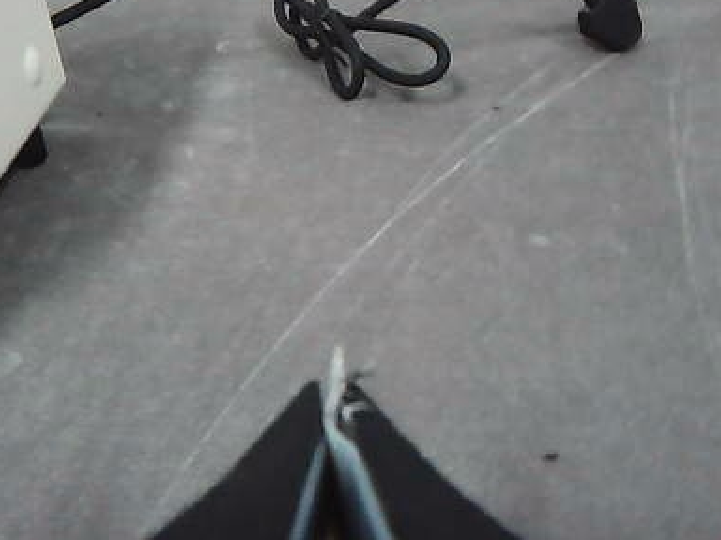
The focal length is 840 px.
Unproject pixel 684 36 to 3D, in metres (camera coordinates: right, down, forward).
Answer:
(0.201, -0.145, 0.529)

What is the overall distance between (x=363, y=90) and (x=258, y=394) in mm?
243

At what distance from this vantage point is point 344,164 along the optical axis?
42.3 cm

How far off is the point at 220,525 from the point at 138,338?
0.250m

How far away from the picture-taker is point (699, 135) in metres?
0.433

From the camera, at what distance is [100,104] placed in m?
0.482

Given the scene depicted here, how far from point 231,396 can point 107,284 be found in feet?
0.289

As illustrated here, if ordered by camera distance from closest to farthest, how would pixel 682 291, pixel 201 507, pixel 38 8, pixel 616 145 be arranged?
1. pixel 201 507
2. pixel 682 291
3. pixel 38 8
4. pixel 616 145

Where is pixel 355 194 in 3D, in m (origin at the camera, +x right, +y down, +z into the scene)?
(-0.002, -0.036, 0.401)

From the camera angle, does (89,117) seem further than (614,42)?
No

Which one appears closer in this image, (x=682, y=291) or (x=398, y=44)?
(x=682, y=291)

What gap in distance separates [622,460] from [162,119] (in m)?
0.309

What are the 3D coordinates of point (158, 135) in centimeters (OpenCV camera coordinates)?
(-10.9, -7.3, 45.2)

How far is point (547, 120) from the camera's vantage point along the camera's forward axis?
1.483ft

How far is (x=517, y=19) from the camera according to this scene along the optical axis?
0.560 m

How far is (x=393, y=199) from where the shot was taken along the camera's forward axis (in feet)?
1.302

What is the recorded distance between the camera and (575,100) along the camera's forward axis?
468 mm

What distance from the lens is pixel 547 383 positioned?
0.302 metres

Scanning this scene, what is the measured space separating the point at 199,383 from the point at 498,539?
9.11 inches

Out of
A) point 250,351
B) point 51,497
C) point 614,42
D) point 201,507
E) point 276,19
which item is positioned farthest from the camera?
point 276,19

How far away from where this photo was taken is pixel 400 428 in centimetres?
28.7

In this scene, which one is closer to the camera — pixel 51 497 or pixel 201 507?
pixel 201 507

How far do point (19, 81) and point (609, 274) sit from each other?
10.70 inches
